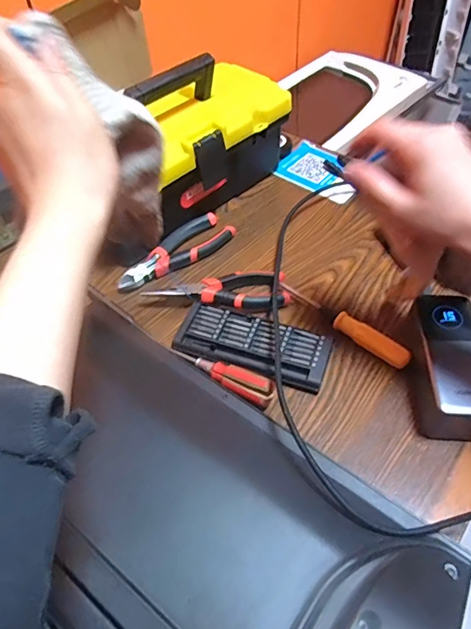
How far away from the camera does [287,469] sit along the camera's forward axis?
0.374 meters

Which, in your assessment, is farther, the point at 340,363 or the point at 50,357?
the point at 340,363

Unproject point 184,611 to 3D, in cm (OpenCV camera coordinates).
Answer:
(-3.4, 19.8, 30.5)

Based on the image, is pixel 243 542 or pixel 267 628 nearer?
pixel 267 628

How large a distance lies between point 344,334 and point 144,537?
0.270 meters

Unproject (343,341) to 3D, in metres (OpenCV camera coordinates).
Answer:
(0.113, 0.028, 0.477)

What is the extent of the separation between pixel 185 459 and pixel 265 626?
12.7cm

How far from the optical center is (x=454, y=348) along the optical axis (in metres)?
0.411

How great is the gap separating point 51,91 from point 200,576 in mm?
318

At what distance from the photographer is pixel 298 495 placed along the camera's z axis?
1.168 ft

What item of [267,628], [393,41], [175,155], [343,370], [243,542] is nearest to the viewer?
[267,628]

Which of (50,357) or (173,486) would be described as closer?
(50,357)

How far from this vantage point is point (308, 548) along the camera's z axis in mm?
327

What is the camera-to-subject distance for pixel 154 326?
0.493 m

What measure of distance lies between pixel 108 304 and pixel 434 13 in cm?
125.1

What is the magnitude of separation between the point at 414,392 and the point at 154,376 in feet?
0.808

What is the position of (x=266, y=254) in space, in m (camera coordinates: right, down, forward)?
(0.038, -0.074, 0.557)

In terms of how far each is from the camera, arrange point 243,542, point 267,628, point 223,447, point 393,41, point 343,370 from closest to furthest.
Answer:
point 267,628
point 243,542
point 223,447
point 343,370
point 393,41

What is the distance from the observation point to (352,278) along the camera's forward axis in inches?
20.83

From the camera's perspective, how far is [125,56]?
2.242 feet

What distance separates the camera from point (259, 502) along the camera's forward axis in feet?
1.147

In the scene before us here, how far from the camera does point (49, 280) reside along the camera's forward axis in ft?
0.710

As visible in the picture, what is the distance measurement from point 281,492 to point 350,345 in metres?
0.178
